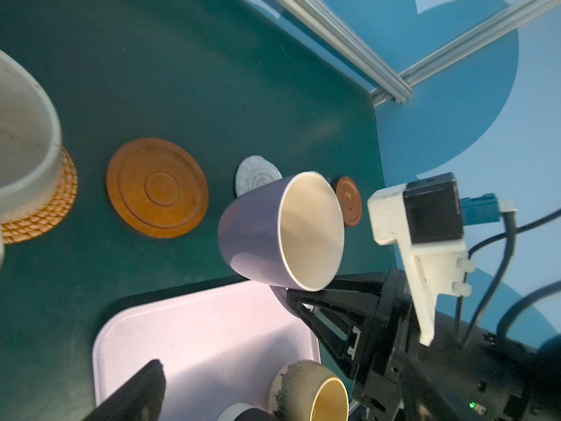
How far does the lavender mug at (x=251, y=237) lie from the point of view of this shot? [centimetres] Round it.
17
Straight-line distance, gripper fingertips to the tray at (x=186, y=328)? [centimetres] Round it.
22
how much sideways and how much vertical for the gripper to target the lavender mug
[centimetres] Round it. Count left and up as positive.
(2, 0)
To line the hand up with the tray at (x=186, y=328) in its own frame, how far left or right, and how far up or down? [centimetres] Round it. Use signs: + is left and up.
(11, -13)
